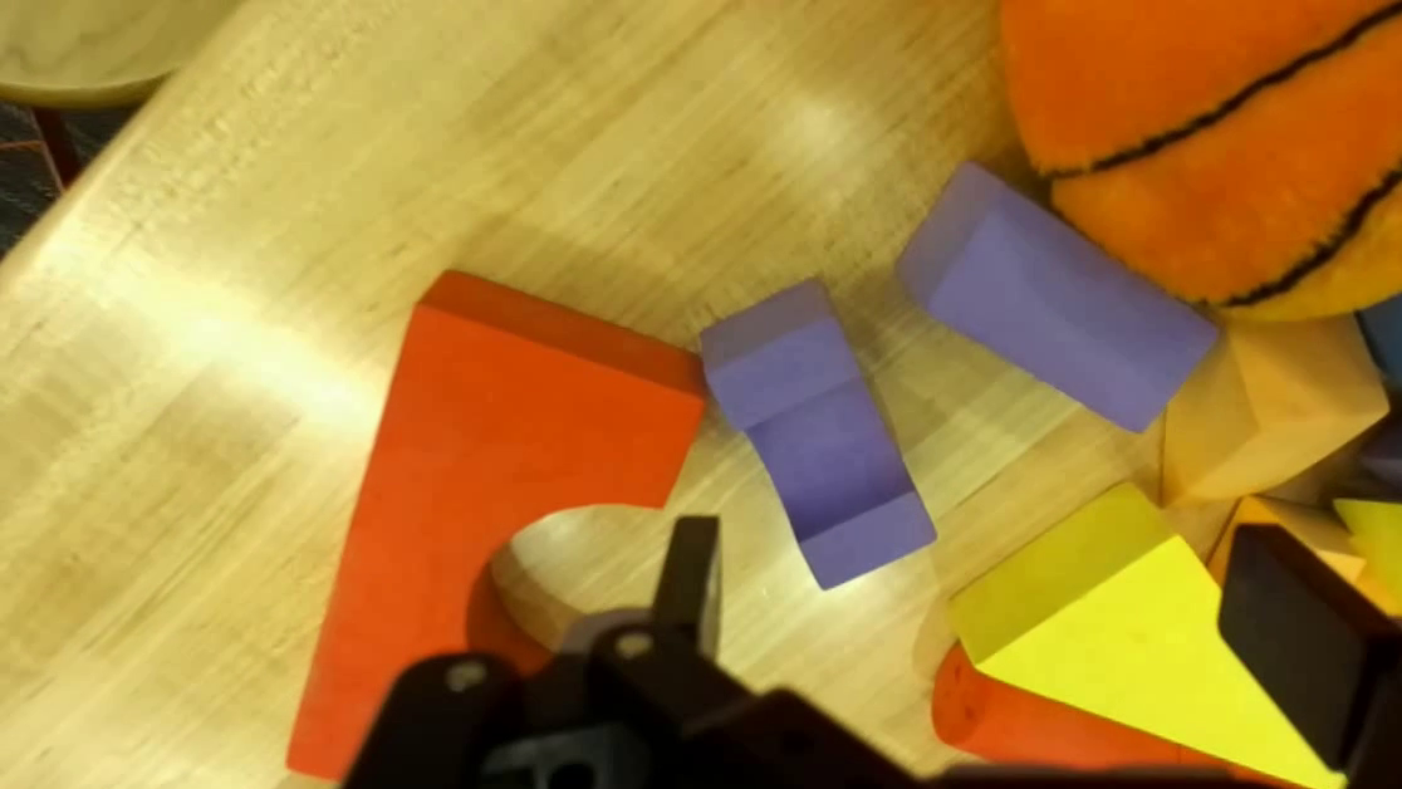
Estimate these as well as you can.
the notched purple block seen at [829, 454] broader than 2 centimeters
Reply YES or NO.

YES

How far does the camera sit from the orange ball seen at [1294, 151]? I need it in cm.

From where the picture was taken, the orange ball seen at [1294, 151] is about 17 centimeters away.

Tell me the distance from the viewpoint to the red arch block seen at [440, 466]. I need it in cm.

The red arch block seen at [440, 466] lies at roughly 24 centimeters from the camera.

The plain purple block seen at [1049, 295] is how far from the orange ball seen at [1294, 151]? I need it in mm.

The vector from the orange ball seen at [1294, 151] to the plain purple block seen at [1049, 295] has a length of 70 millimeters.

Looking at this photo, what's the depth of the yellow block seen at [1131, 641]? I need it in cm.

From the lens, the yellow block seen at [1131, 641] is about 29 centimeters away.

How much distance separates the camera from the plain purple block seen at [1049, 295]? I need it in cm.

In camera coordinates, the plain purple block seen at [1049, 295] has a depth of 23 centimeters.

